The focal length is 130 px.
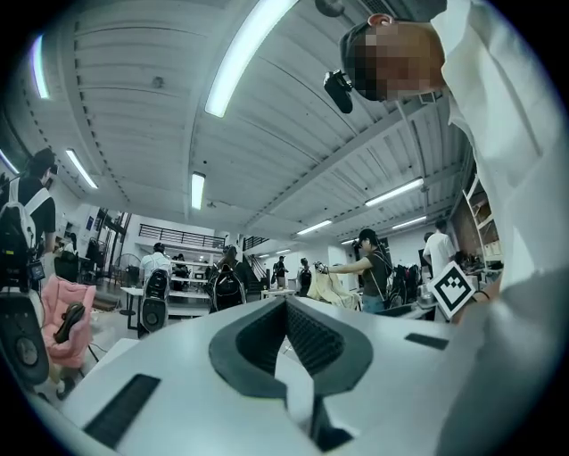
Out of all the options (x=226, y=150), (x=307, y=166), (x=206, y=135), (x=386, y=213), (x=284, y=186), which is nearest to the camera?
(x=206, y=135)

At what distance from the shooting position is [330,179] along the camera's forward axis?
2.481 meters

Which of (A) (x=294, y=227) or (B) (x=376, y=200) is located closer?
(B) (x=376, y=200)

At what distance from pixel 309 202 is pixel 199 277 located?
3.517m

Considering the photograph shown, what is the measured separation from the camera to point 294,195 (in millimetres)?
2673

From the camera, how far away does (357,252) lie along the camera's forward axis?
5.498 meters

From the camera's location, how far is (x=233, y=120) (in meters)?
1.360

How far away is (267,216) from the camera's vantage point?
369.0 centimetres

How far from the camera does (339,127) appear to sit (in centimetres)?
146.9

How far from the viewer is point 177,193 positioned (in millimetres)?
2610

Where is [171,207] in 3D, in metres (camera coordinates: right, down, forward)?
(-3.231, -0.598, 3.174)

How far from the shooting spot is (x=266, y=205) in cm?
338.5

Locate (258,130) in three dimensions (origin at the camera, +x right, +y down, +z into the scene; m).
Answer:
(-0.343, -1.281, 1.532)

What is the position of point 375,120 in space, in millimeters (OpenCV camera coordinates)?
(1185, -1406, 1295)

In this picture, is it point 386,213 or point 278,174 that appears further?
point 386,213

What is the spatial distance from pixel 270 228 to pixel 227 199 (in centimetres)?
207.9

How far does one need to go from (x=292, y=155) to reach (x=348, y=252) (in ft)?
16.278

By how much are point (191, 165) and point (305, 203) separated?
2566 millimetres

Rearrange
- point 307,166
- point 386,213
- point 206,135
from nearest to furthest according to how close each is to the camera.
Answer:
point 206,135 → point 307,166 → point 386,213

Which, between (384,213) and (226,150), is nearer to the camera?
(226,150)

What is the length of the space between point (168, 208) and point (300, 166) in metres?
3.846

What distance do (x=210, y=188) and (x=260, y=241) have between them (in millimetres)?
4016

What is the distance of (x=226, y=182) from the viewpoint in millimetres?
2479
